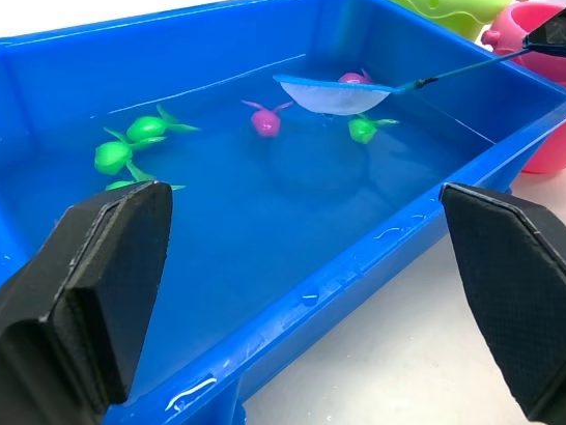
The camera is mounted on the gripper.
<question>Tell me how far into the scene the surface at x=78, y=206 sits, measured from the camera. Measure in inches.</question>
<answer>2.9</answer>
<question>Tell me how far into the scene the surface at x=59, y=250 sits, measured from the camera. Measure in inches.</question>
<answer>2.5</answer>
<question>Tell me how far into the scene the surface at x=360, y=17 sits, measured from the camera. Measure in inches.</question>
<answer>13.3</answer>
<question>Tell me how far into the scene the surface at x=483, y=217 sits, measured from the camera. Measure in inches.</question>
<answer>3.2</answer>
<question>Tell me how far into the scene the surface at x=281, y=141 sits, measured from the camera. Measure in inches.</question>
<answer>11.1</answer>
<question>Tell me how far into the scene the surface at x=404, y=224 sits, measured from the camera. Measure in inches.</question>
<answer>5.9</answer>
